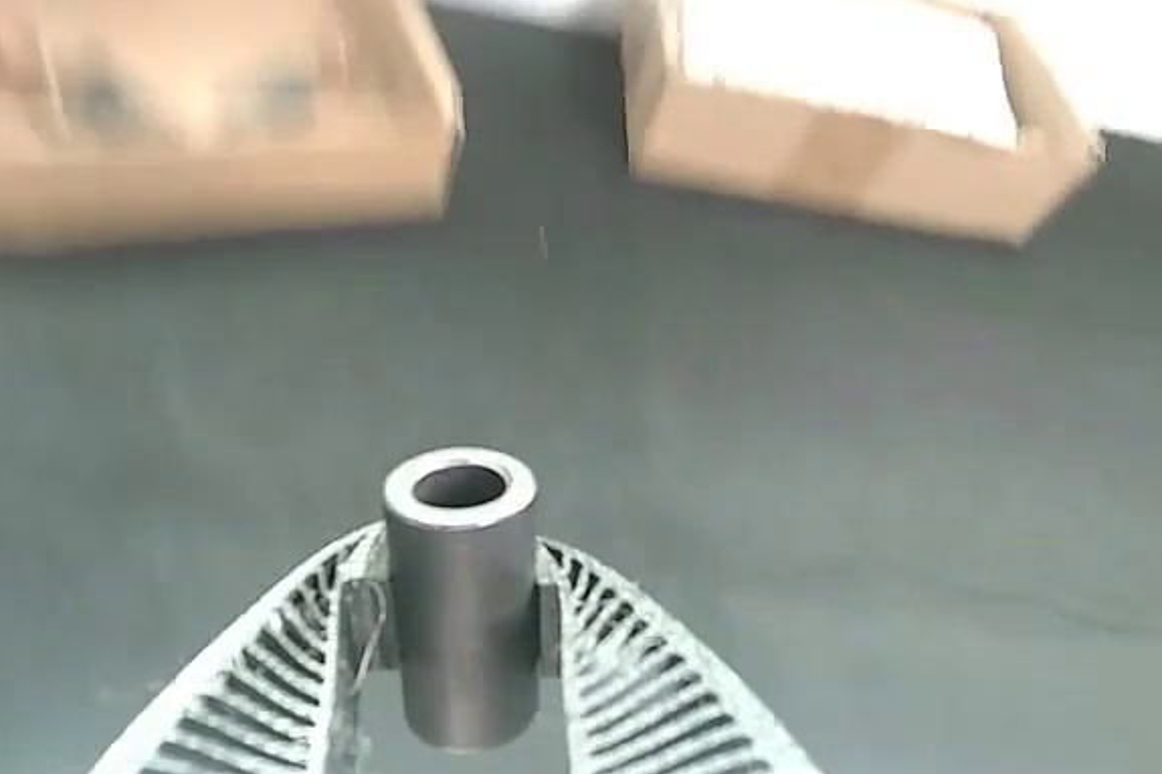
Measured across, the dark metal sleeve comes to 2 centimetres.
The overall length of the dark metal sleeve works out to 4 centimetres.
